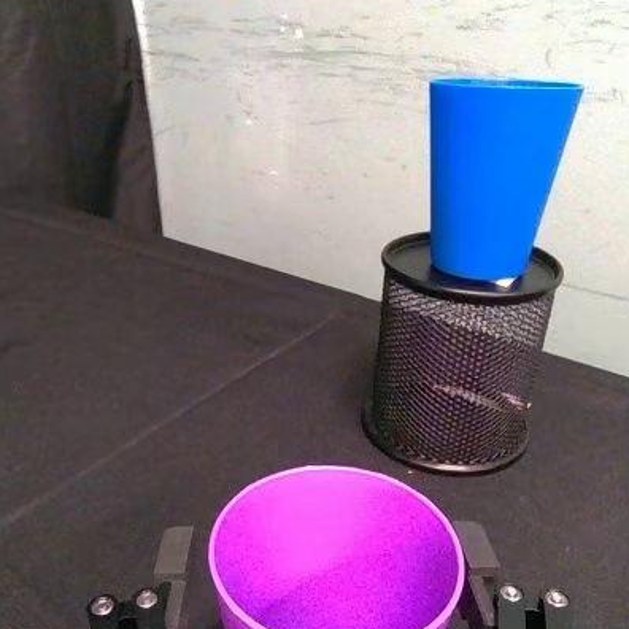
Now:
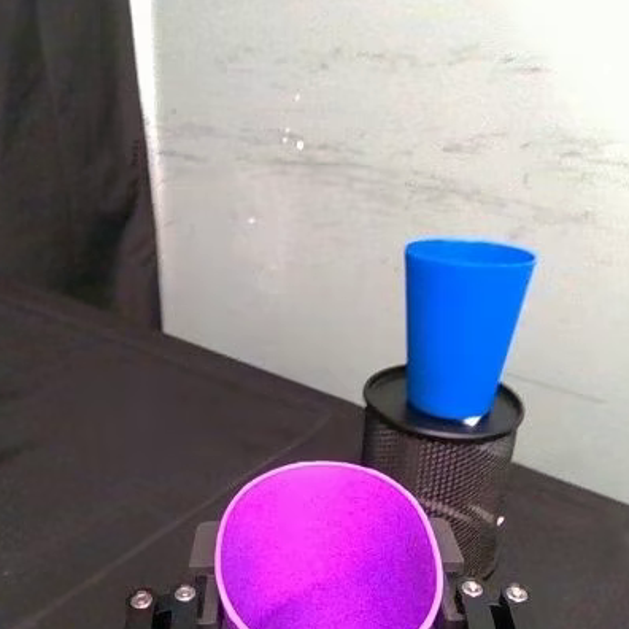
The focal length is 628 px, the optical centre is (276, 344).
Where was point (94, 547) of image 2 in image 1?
[90, 437]
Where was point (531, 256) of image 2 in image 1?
[577, 86]
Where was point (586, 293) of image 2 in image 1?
[612, 180]
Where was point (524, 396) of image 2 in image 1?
hidden
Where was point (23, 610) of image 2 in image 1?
[14, 500]
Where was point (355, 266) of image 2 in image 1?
[360, 165]
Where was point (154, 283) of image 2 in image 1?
[149, 197]
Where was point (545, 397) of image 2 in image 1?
[568, 297]
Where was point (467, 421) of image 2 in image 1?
[500, 283]
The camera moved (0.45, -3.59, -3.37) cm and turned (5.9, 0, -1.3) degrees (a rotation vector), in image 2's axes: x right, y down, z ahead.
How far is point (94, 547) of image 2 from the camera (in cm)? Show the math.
In image 1: (90, 437)
Lens distortion: small
Corrected for the turn = (90, 437) rotated by (-5.9, 0, 1.3) degrees = (83, 500)
Shift in y = 500 - 547 = -47 px
Pixels from centre = 500 - 344 = 156 px
Depth = (focal length * move down - pixels from centre * move ahead) / shift = (628 * (-3.59) - 156 * (-3.37)) / (-47) = (-2254.52 - (-525.72)) / (-47) = -1728.8 / (-47) = 36.8 cm
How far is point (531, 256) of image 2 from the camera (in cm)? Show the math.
In image 1: (577, 86)
Lens distortion: small
Corrected for the turn = (577, 86) rotated by (-5.9, 0, 1.3) degrees = (571, 165)
Shift in y = 165 - 256 = -91 px
Pixels from centre = 165 - 344 = -179 px
Depth = (focal length * move down - pixels from centre * move ahead) / shift = (628 * (-3.59) - (-179) * (-3.37)) / (-91) = (-2254.52 - 603.23) / (-91) = -2857.75 / (-91) = 31.4 cm
